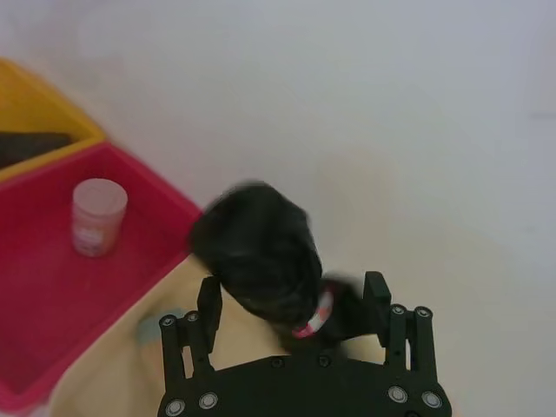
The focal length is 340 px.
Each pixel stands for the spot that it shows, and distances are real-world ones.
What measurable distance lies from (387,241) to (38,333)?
0.338 meters

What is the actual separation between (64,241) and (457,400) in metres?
0.462

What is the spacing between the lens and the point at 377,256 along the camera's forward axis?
1.109 ft

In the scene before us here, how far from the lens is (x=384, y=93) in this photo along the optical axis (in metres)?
0.268

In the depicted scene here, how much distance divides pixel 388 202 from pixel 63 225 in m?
0.354

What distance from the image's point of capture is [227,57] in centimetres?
31.9

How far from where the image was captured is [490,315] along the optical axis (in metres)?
0.306

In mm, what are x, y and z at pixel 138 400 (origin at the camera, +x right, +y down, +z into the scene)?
(-131, 179, 315)

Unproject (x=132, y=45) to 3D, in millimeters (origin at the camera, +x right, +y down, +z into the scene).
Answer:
(-157, -174, 361)

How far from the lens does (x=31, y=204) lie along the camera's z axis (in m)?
0.356

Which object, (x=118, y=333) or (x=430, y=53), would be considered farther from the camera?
(x=118, y=333)

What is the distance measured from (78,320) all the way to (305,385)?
31.6 centimetres

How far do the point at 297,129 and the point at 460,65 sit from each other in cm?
13.9

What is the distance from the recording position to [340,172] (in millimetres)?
317

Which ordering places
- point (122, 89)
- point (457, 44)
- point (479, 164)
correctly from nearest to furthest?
point (457, 44)
point (479, 164)
point (122, 89)

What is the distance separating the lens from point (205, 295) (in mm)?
153

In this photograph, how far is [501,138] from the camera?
0.240 metres

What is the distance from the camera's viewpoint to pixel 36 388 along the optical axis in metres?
0.232

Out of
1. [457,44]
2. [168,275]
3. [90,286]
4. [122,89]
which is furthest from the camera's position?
[122,89]

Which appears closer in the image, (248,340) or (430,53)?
(430,53)

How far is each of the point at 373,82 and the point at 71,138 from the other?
1.203 ft

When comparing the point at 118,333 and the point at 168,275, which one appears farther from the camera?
the point at 168,275

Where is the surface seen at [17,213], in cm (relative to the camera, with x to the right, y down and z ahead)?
(-26.9, 0.5, 34.8)
